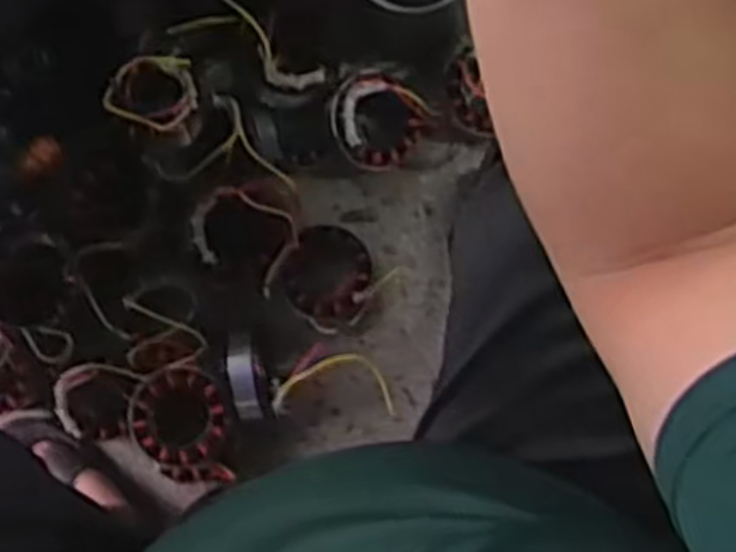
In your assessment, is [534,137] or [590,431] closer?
[534,137]

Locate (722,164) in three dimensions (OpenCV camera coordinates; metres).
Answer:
(0.126, -0.040, 0.378)

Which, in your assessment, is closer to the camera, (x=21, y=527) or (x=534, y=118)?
(x=534, y=118)

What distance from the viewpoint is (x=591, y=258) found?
41.4 centimetres

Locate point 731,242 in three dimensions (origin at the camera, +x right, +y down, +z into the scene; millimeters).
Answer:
(131, -12, 383)

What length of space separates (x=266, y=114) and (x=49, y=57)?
0.194 m

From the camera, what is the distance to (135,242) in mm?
922

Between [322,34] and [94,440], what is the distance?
443 millimetres

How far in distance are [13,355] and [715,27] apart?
72.1 cm

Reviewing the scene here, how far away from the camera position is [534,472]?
0.518 metres

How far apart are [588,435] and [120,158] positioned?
1.770 feet

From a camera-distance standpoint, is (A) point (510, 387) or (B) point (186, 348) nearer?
(A) point (510, 387)

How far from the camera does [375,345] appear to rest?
1006mm

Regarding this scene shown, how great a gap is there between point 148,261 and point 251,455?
8.44 inches

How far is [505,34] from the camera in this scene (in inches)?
15.17

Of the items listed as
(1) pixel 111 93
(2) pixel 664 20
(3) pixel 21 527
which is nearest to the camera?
(2) pixel 664 20

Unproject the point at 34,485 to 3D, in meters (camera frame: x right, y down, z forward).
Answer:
(-0.213, 0.134, 0.662)

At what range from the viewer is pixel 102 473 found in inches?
39.22

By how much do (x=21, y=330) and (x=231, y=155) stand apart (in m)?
0.243

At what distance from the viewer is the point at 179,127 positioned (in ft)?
3.013

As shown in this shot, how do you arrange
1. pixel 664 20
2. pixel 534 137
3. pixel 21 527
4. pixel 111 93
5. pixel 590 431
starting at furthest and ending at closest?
1. pixel 111 93
2. pixel 21 527
3. pixel 590 431
4. pixel 534 137
5. pixel 664 20

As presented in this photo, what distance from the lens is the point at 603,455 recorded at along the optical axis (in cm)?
51.5

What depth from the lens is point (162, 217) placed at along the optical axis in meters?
0.926
